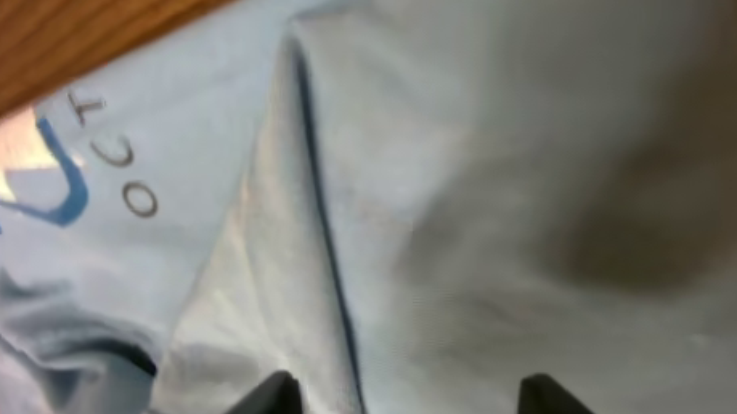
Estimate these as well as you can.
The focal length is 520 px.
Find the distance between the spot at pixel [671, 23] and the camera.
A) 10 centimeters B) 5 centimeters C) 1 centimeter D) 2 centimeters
A)
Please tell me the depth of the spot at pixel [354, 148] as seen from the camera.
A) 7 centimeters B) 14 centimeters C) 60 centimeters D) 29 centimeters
B)
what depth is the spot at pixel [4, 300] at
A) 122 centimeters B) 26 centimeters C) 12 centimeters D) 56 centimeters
B)
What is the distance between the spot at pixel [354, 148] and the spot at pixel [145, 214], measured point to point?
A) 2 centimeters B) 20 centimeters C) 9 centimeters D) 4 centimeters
C)
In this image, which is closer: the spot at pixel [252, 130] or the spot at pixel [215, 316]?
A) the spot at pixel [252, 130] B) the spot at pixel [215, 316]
A)
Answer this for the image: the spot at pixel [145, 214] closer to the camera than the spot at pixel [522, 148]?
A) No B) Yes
A)
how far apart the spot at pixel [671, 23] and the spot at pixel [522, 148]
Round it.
4 centimeters
